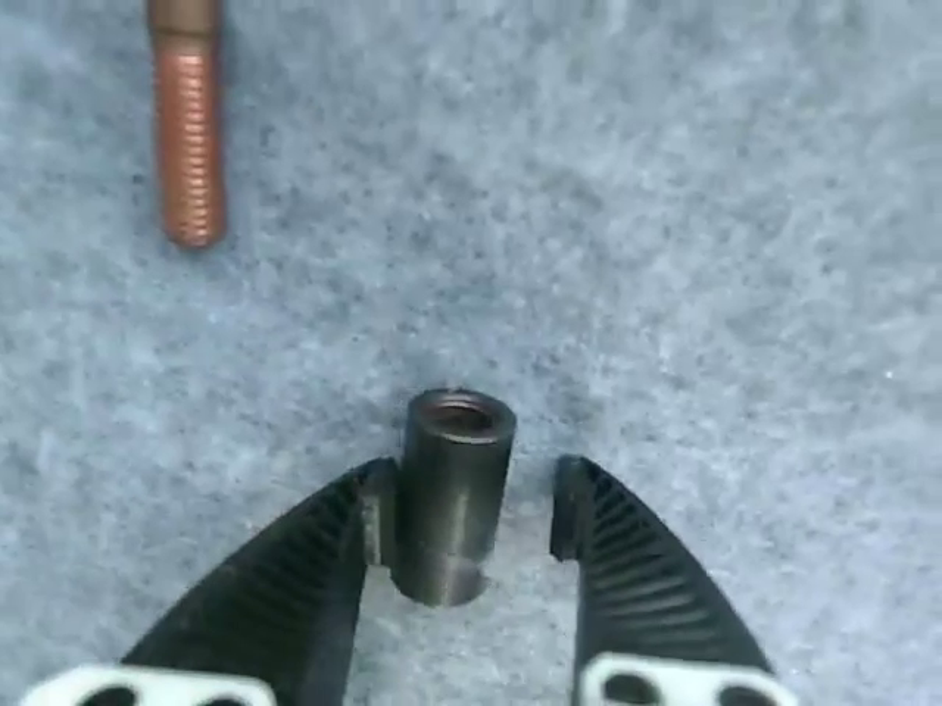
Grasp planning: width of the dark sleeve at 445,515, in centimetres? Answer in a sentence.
Edge to edge, the dark sleeve at 445,515 spans 1.7 cm.
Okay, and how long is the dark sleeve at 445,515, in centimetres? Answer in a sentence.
Judging from the image, the dark sleeve at 445,515 is about 3.6 cm long.
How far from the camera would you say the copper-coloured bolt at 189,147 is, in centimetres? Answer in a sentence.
The z-distance from the camera to the copper-coloured bolt at 189,147 is 9.2 cm.
